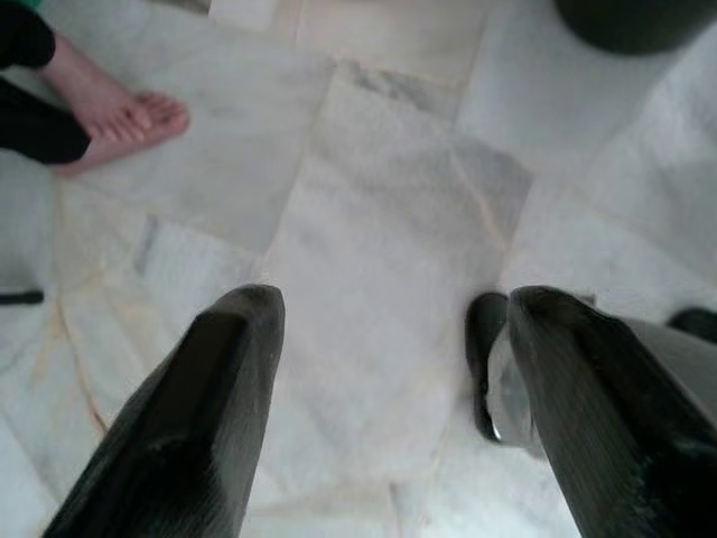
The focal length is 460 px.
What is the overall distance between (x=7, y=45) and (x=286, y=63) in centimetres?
35.7

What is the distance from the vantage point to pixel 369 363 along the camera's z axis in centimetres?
64.1

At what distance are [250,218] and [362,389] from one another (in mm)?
305

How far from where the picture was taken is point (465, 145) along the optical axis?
65.1 cm

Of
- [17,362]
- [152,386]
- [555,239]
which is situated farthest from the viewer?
[17,362]

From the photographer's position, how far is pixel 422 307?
0.64m

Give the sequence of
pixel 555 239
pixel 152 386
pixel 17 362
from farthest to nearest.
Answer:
pixel 17 362, pixel 555 239, pixel 152 386

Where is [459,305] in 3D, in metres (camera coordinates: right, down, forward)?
(0.134, 0.057, 0.631)

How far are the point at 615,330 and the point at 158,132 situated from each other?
778mm

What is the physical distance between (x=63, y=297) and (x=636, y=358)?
2.805ft

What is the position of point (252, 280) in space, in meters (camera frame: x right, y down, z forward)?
(-0.167, 0.025, 0.679)

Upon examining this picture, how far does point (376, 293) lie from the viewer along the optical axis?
64.9cm

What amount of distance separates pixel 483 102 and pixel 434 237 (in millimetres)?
209

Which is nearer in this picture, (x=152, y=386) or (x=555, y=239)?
(x=152, y=386)

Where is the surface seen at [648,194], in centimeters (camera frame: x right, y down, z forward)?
(38.6, -9.5, 61.0)

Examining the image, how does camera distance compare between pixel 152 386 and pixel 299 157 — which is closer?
pixel 152 386

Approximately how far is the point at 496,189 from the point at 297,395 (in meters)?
0.41

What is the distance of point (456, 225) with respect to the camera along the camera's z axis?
0.64m

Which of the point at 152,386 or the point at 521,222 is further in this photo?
the point at 521,222

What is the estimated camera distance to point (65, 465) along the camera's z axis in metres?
0.71

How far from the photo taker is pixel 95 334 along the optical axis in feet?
2.35

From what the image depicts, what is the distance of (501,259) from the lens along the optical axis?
2.061 ft

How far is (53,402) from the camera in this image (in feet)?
2.37
